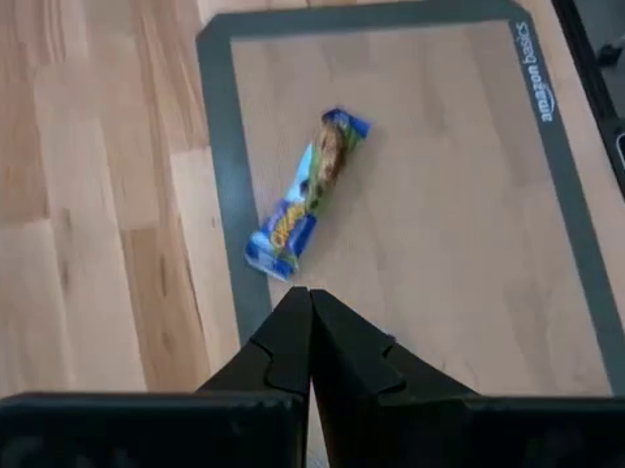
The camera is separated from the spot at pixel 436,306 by 334 mm.
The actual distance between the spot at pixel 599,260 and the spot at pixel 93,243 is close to 407 mm.
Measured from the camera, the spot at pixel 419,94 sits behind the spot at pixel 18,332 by 104 mm.
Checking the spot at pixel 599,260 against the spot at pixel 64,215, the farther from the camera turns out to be the spot at pixel 599,260.
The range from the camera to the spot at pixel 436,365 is 324 mm.
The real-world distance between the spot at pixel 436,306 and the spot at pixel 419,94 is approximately 181 mm.
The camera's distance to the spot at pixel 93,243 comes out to 292 mm.
